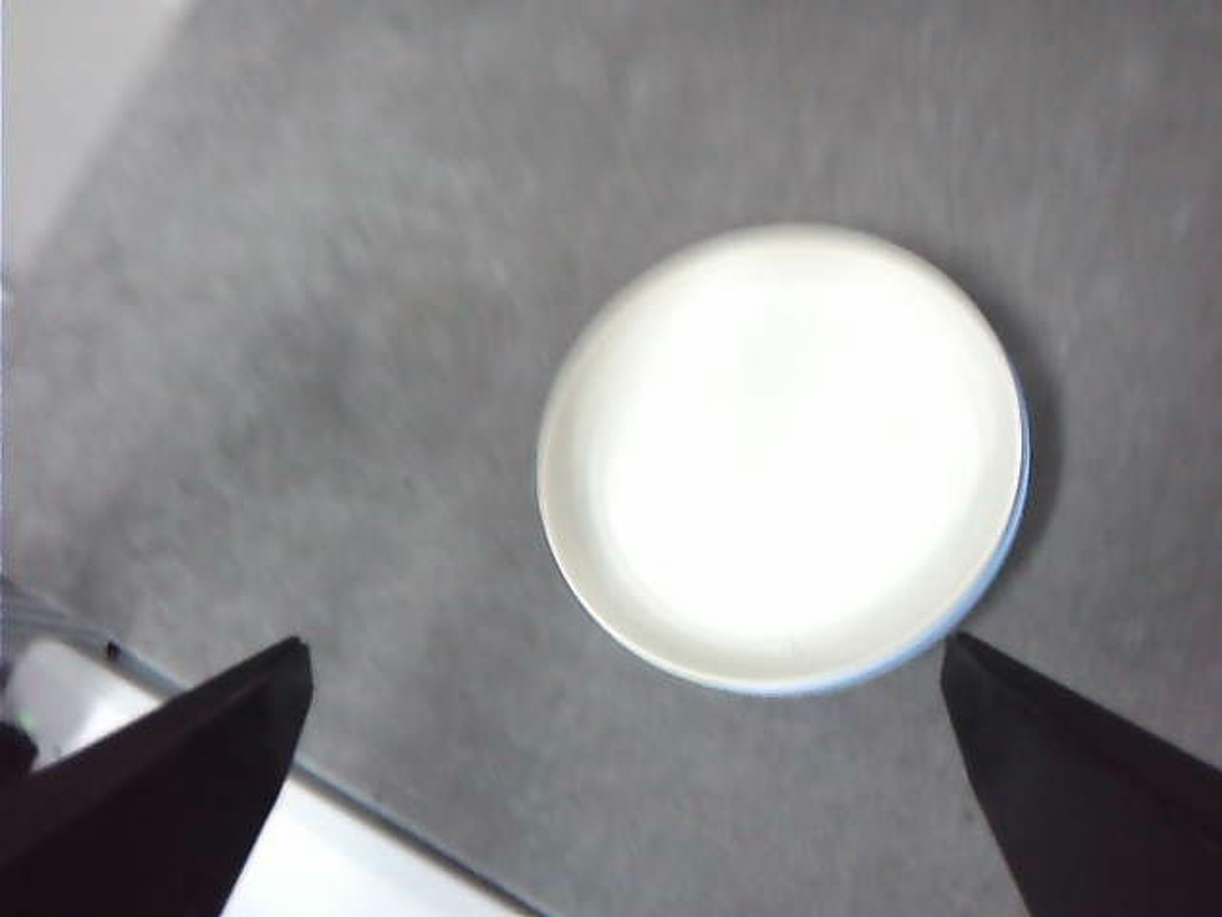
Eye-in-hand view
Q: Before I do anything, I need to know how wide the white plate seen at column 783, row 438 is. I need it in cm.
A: 21.2
